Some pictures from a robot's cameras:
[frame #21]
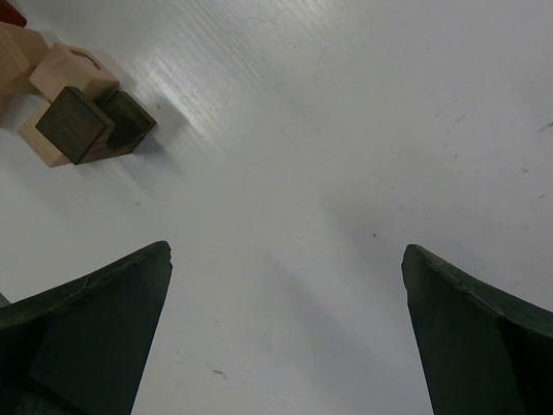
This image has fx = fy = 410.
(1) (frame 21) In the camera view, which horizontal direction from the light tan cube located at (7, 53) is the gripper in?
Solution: right
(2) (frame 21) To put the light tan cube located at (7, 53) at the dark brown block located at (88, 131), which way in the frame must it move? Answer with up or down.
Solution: down
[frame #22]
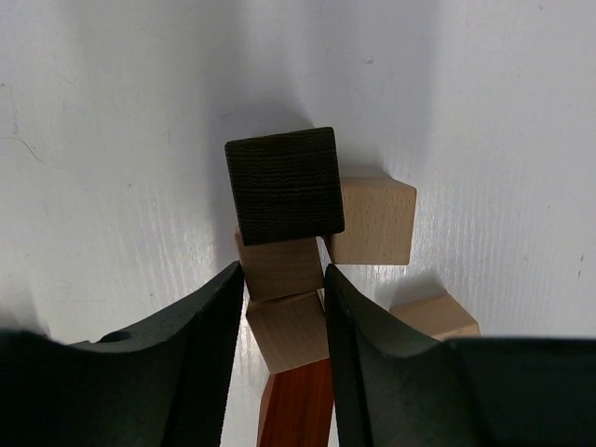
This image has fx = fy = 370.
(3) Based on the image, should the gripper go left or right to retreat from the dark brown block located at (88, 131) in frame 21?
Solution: right
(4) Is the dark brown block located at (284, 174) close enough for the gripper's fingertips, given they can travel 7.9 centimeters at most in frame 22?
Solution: yes
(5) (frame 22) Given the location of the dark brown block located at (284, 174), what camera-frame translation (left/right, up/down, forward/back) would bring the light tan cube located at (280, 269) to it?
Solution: right 0.3 centimeters, up 3.0 centimeters, back 3.8 centimeters
